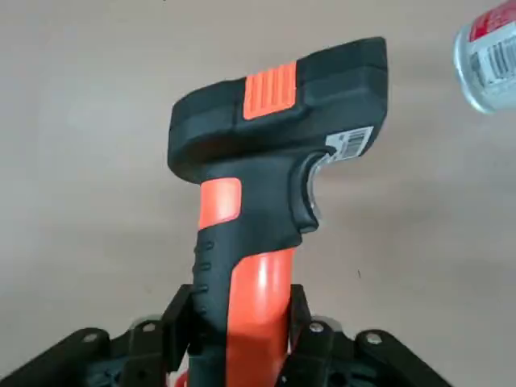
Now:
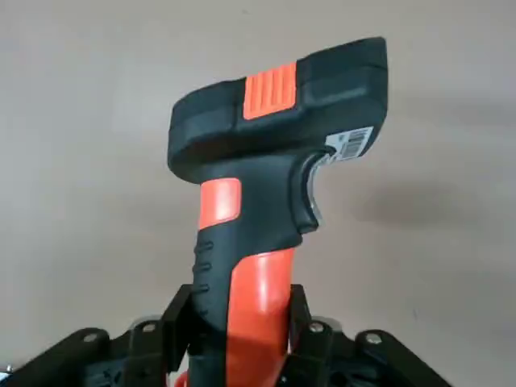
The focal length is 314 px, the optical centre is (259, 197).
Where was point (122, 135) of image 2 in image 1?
[43, 127]
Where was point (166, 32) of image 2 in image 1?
[75, 19]
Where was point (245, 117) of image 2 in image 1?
moved
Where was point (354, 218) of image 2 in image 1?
hidden
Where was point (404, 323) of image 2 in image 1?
[339, 271]
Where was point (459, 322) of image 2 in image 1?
[388, 260]
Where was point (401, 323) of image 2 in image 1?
[336, 271]
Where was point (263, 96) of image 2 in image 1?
moved
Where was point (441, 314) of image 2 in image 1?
[371, 255]
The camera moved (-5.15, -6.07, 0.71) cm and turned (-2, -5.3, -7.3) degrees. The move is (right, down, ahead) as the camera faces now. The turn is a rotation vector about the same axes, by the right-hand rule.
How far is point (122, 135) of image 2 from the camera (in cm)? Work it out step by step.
Match in image 1: (43, 127)
Lens distortion: small
With the camera's turn undone = (43, 127) rotated by (2, 5.3, 7.3) degrees = (92, 96)
Disparity in y = 96 − 135 = -39 px
Pixels from centre = 96 − 197 = -101 px
Depth = (focal length × move down − pixels from centre × move ahead) ÷ disparity = (314 × (-6.07) − (-101) × 0.71) ÷ (-39) = (-1905.98 − (-71.71)) ÷ (-39) = -1834.27 ÷ (-39) = 47.0 cm
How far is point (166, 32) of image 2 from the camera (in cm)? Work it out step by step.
Match in image 1: (75, 19)
Lens distortion: small
With the camera's turn undone = (75, 19) rotated by (2, 5.3, 7.3) degrees = (132, -7)
Disparity in y = -7 − 32 = -39 px
Pixels from centre = -7 − 197 = -204 px
Depth = (focal length × move down − pixels from centre × move ahead) ÷ disparity = (314 × (-6.07) − (-204) × 0.71) ÷ (-39) = (-1905.98 − (-144.84)) ÷ (-39) = -1761.14 ÷ (-39) = 45.2 cm
